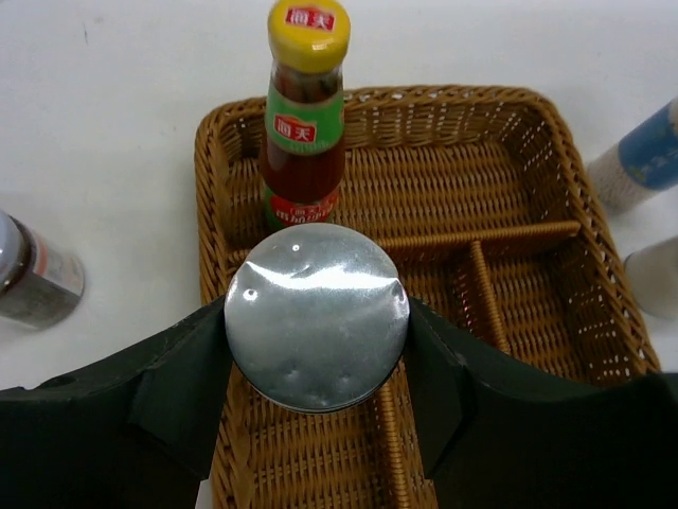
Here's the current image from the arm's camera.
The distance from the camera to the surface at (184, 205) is 33.8 cm.
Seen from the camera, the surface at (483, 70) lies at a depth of 42.2 cm.
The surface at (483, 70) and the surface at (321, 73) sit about 32.1 cm from each other.
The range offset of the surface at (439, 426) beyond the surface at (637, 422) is 6.0 cm.
